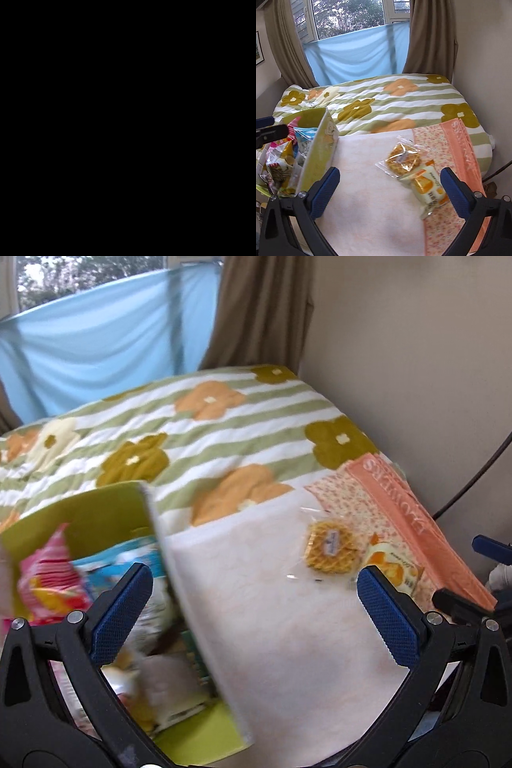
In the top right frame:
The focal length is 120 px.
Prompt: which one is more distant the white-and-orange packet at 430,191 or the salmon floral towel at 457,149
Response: The salmon floral towel

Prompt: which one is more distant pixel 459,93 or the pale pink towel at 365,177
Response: Pixel 459,93

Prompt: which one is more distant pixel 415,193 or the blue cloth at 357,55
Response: The blue cloth at 357,55

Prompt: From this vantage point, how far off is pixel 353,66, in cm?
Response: 108.2 cm

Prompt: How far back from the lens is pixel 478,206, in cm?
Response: 4.4 cm

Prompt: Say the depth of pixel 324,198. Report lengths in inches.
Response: 2.8 in

